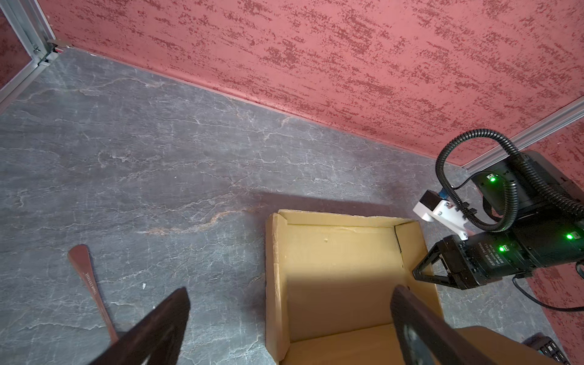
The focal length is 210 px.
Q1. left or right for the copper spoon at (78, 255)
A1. Left, as far as I can tell.

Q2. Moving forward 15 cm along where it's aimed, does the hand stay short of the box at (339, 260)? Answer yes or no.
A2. yes

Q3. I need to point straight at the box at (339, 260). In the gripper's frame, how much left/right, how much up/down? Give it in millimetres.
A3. Go 88 mm right and 193 mm down.

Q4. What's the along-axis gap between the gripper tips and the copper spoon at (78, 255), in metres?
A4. It's 0.119 m.

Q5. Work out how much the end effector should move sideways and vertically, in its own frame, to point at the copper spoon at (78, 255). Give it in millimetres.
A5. Shift 253 mm left and 97 mm down.

